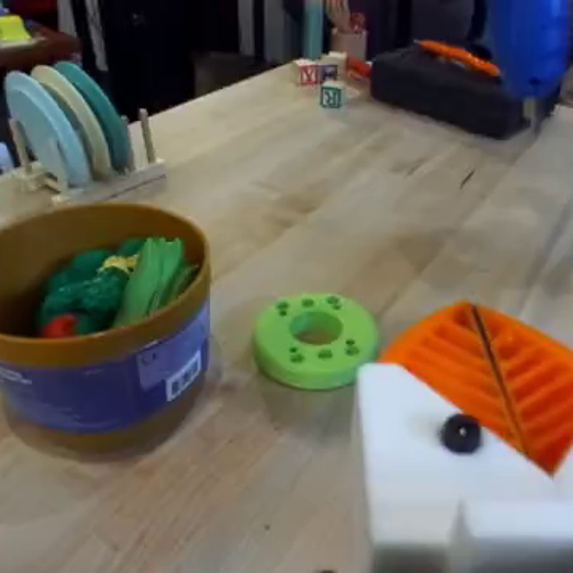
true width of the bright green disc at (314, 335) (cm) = 8.7
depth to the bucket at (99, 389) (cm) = 29.8
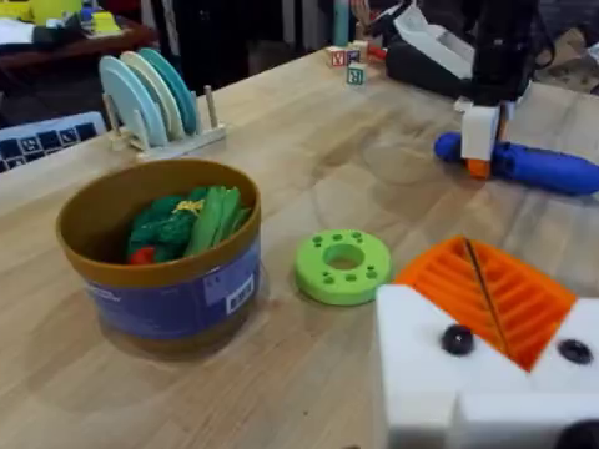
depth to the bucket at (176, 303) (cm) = 29.8
